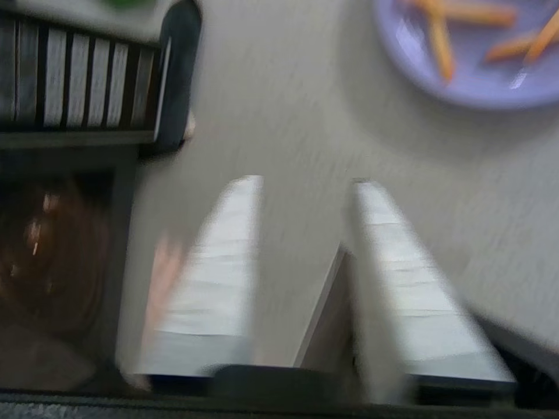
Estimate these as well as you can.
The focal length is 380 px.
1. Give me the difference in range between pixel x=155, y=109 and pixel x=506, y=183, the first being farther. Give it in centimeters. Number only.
10.7
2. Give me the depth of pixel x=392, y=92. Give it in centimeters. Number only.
31.9
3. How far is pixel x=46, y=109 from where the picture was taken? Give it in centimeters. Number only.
30.2
